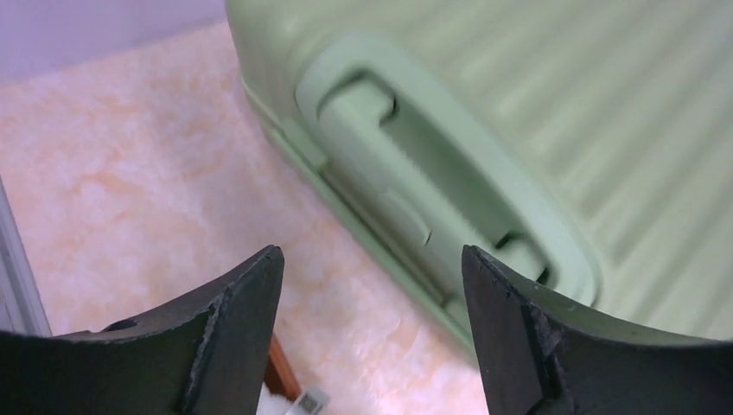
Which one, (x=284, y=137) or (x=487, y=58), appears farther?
(x=284, y=137)

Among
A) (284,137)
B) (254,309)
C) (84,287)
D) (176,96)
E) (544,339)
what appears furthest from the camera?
(176,96)

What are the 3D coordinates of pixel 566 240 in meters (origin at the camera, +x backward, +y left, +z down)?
(-0.205, -0.107, 0.018)

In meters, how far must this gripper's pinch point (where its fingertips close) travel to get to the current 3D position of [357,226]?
0.109

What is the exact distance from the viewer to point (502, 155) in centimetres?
21.1

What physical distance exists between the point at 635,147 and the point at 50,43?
56.3cm

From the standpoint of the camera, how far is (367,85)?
0.216 m

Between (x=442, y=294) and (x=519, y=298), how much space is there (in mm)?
171

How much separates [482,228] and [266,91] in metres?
0.176

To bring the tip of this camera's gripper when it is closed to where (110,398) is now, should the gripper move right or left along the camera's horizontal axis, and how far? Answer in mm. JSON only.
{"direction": "left", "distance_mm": 40}

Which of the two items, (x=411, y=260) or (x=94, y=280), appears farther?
(x=94, y=280)

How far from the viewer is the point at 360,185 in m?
0.234

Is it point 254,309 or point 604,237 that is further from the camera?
point 604,237

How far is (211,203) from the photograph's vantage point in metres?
0.426

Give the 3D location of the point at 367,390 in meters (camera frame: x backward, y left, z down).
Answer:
(-0.404, 0.005, 0.198)

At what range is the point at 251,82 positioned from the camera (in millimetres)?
276

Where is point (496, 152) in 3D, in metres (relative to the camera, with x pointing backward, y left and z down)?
(-0.211, -0.070, -0.031)

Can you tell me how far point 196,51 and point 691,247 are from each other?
531mm

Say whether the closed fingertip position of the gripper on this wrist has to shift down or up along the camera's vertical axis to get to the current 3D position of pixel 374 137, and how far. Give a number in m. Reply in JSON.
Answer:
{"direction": "up", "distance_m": 0.059}

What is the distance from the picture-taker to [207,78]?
1.512 feet

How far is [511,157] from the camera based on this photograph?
8.30 inches

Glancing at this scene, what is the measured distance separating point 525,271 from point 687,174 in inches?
5.04

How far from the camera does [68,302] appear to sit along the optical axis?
383 millimetres

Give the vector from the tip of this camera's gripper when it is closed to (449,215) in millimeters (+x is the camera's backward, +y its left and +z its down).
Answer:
(-58, -43, -15)

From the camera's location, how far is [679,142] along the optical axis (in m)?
0.237

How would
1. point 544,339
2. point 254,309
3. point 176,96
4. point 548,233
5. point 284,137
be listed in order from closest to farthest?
point 544,339
point 254,309
point 548,233
point 284,137
point 176,96

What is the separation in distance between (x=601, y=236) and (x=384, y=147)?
13.4cm
